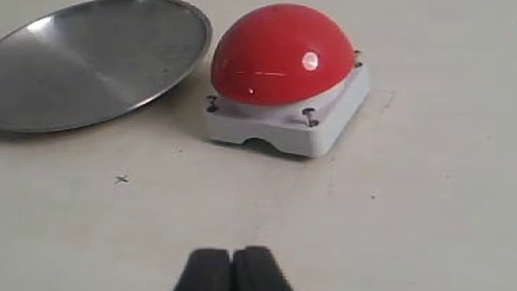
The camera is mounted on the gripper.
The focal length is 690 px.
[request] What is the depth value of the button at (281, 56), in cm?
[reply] 41.5 centimeters from the camera.
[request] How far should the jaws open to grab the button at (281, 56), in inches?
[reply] 4.1 inches wide.
